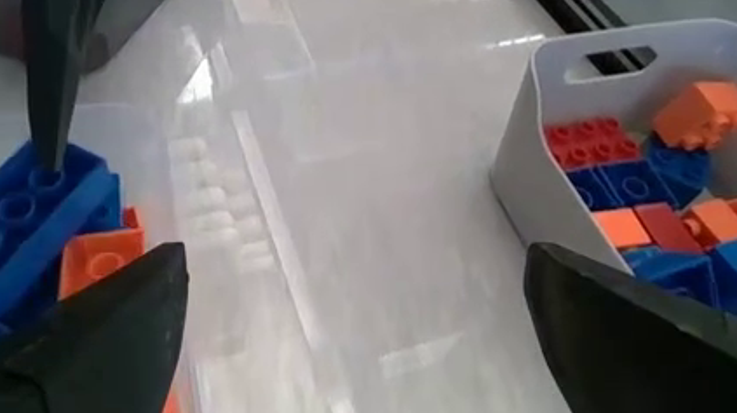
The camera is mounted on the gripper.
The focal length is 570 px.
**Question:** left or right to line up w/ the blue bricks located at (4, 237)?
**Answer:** Should be left.

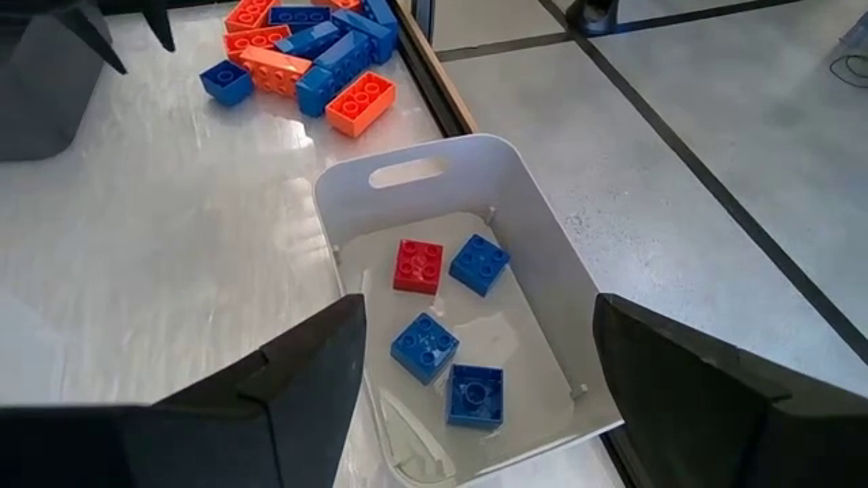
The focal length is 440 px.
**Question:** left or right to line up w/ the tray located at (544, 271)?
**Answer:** Should be right.

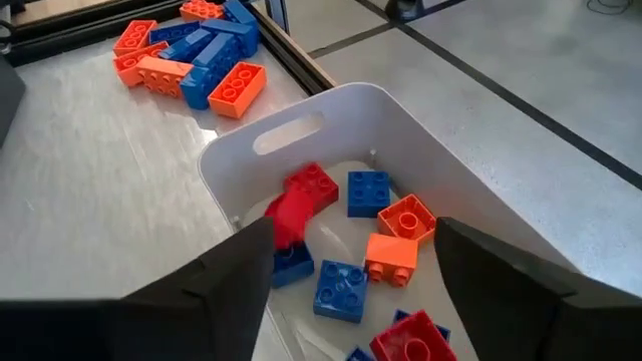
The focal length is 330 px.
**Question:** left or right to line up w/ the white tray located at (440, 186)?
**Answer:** Should be right.

